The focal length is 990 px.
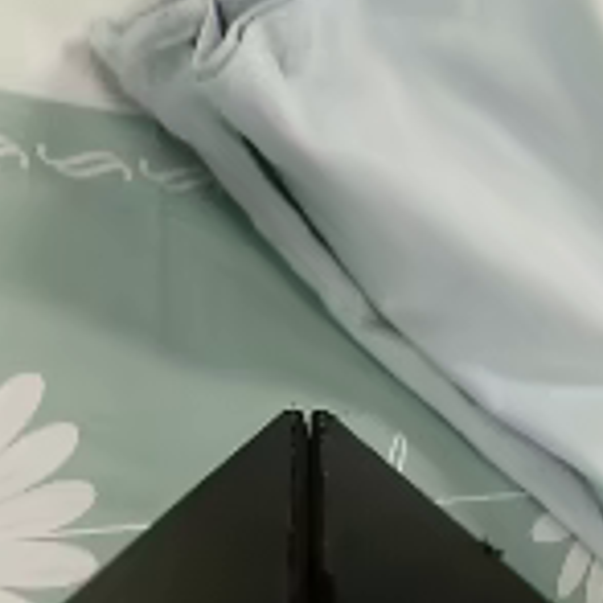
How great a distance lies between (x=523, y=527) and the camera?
415mm

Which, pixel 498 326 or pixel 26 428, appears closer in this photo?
pixel 26 428

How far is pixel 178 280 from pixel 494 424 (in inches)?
6.12

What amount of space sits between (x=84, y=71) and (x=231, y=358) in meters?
0.11

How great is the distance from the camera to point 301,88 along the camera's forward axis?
0.37m

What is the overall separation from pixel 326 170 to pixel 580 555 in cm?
20.7

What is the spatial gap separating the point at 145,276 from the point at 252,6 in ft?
0.37

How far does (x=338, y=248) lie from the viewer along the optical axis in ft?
1.23

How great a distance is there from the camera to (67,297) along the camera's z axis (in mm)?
312

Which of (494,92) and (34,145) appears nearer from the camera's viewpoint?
(34,145)

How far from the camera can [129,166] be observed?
330mm

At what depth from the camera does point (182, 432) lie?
0.33 m

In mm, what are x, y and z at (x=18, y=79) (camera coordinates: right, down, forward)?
(-89, -70, 311)

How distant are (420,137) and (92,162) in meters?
0.15

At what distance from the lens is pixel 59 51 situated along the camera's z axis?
32.0cm

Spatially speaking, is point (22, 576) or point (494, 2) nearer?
point (22, 576)

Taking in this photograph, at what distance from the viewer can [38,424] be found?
0.30m

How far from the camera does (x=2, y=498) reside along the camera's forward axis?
293 millimetres

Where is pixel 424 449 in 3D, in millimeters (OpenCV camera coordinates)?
(49, 58, 388)

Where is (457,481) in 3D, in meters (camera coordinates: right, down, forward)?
(0.063, 0.073, 0.396)
